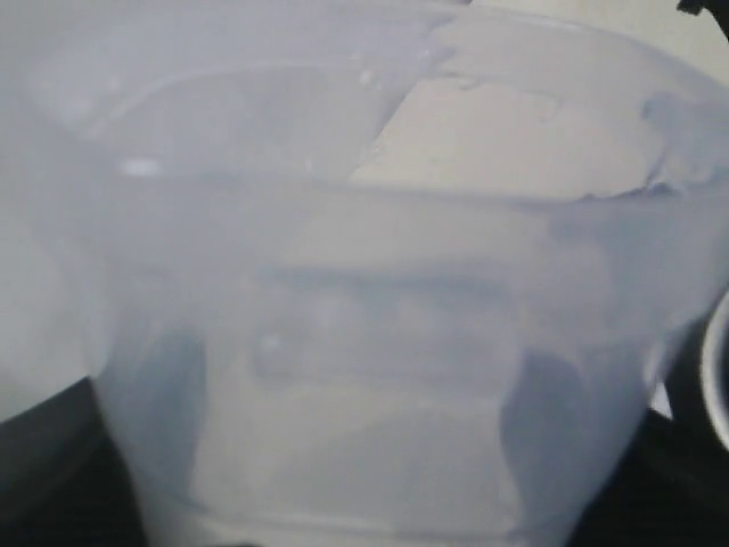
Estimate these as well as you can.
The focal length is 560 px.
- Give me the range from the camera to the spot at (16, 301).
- 35.5 centimeters.
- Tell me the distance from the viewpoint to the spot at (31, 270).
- 36.0 centimeters.
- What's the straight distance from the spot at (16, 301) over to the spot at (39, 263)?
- 2.7 centimeters.
